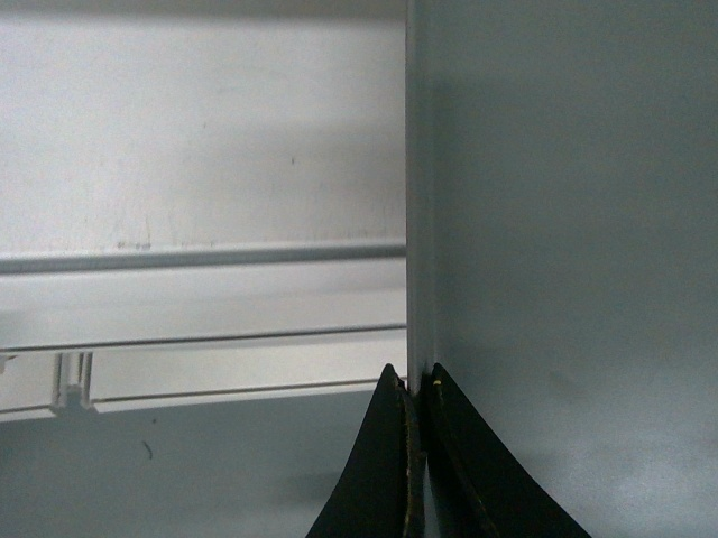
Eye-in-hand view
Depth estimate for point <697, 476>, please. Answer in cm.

11.2 cm

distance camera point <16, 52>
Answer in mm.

223 mm

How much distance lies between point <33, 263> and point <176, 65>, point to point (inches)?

4.6 in

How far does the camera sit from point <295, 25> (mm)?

240 mm

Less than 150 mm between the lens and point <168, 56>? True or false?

false

